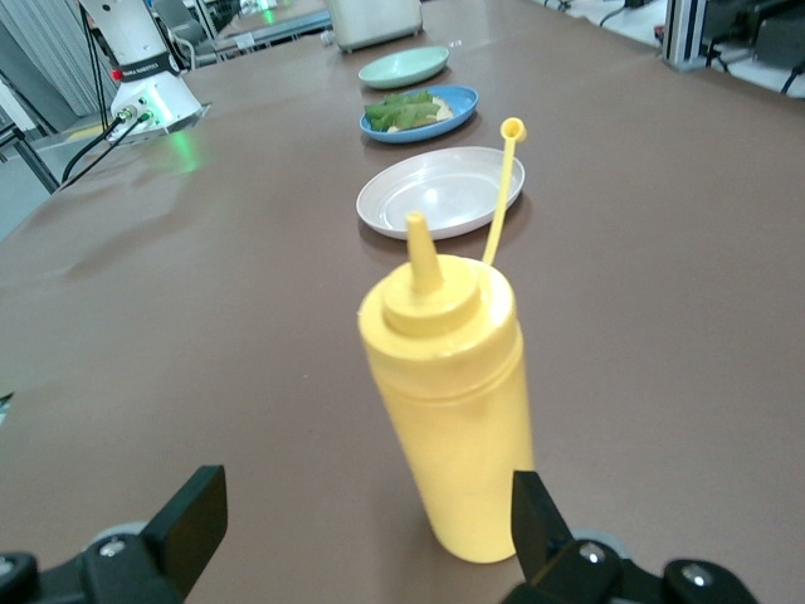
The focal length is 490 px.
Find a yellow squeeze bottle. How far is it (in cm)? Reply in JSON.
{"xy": [440, 327], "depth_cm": 16.7}
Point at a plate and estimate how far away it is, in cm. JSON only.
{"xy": [450, 185], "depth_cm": 60.1}
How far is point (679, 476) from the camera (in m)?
0.277
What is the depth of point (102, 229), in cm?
77.4
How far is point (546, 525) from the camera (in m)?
0.116
